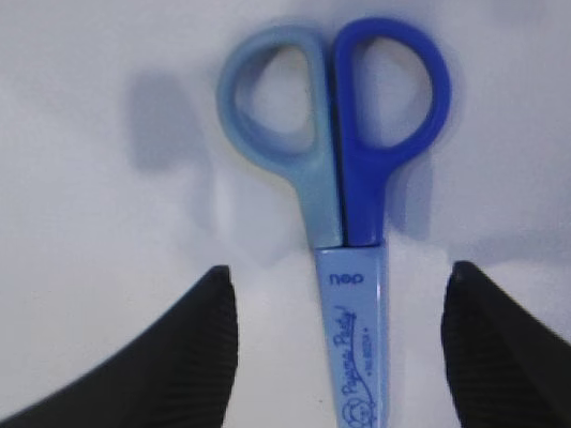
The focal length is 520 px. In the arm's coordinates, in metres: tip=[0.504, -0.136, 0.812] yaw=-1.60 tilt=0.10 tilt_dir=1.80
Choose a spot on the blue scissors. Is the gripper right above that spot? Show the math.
Blue scissors: at (337, 210)
Where the gripper would land: (340, 249)
Offset right in the image ≈ -0.001 m
Offset up in the image ≈ 0.010 m
Image right, in the arm's axes = (cos(yaw), sin(yaw)) = (cos(-1.60), sin(-1.60)) = (-0.029, -1.000)
Image up, in the arm's axes = (-sin(yaw), cos(yaw)) = (1.000, -0.029)
Move = offset right × image right + offset up × image up = -0.001 × (-0.029, -1.000) + 0.010 × (1.000, -0.029) = (0.010, 0.001) m
Target = tip + move = (0.504, -0.136) + (0.010, 0.001) = (0.514, -0.135) m
Distance to move = √(0.010² + 0.001²) = 0.010 m
Lined up (within 0.02 m)? 0.010 < 0.02, so yes
